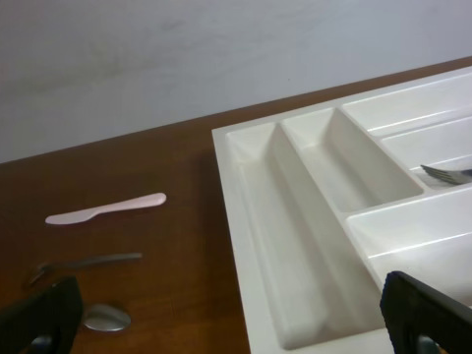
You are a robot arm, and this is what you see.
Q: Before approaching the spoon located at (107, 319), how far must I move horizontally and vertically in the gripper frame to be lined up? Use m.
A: 0.111 m left / 0.163 m down
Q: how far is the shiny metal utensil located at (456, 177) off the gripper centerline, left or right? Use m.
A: 0.239 m right
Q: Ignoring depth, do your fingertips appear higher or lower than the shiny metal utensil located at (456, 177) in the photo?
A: lower
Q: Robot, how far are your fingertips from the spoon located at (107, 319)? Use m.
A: 0.234 m
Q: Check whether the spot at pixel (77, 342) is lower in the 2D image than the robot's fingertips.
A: yes
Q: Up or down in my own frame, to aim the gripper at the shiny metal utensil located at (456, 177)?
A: down
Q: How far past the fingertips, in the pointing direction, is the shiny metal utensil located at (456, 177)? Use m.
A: 0.234 m
